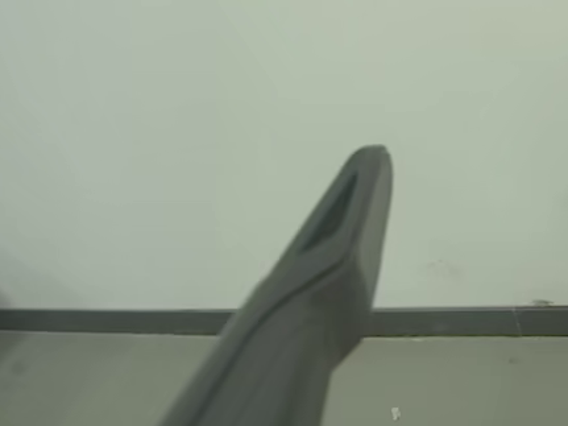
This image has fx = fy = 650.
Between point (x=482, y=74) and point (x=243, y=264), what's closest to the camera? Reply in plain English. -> Point (x=482, y=74) sits closer.
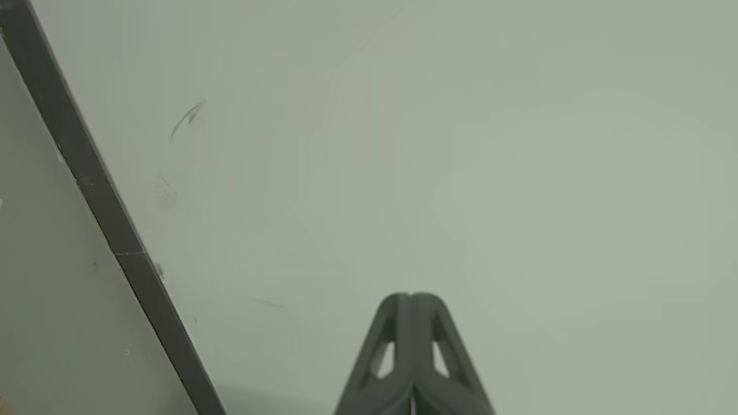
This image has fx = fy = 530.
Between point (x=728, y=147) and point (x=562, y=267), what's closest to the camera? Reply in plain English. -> Point (x=728, y=147) sits closer.
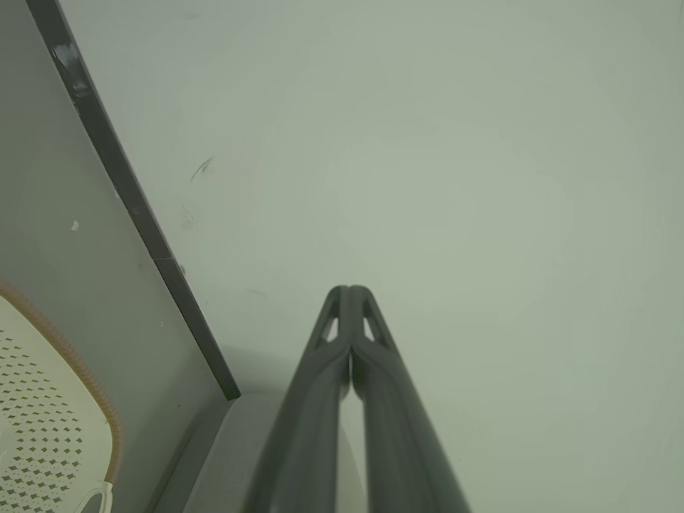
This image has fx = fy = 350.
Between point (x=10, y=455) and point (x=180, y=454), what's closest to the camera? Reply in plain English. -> Point (x=10, y=455) sits closer.
